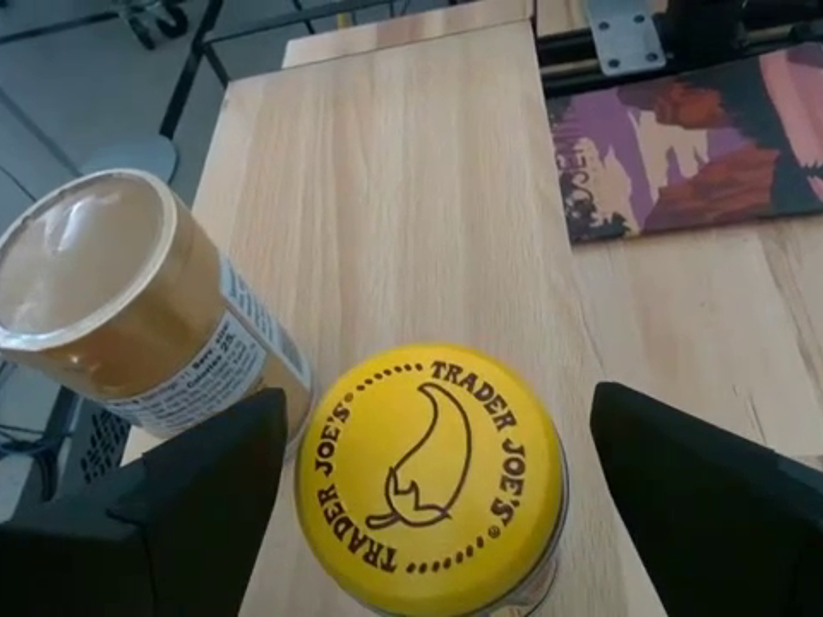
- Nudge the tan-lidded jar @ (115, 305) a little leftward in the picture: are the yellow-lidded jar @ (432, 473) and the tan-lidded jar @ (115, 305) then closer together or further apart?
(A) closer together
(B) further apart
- (B)
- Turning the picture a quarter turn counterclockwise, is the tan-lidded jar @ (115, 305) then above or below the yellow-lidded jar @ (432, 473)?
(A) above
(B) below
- (B)
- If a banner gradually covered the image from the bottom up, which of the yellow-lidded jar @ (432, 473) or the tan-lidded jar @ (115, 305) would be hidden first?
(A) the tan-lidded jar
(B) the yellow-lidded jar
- (B)
